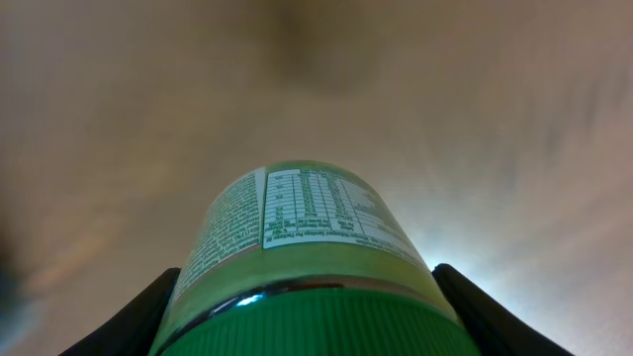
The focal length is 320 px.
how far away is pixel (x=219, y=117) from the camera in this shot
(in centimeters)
About 25.8 centimeters.
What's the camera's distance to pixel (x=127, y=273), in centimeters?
About 29.1 centimeters.
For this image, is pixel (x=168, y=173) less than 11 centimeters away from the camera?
Nope.
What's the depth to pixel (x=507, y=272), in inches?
About 9.8 inches.
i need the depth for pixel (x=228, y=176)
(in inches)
About 10.4 inches.
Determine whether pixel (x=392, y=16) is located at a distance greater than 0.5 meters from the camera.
Nope.
